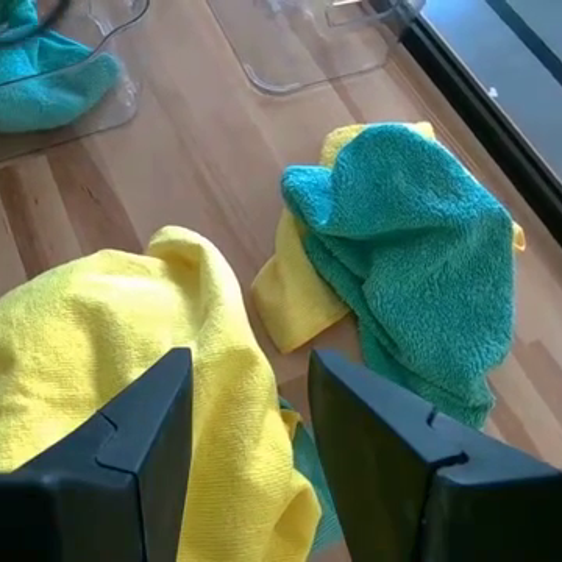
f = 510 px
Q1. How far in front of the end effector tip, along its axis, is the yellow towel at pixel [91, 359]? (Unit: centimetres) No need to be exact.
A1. It's 15 centimetres.

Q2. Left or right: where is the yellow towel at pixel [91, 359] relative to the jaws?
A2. It's left for the yellow towel at pixel [91, 359].

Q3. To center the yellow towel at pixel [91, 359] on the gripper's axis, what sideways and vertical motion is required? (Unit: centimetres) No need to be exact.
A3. It's 8 centimetres to the left and 9 centimetres down in the gripper's frame.

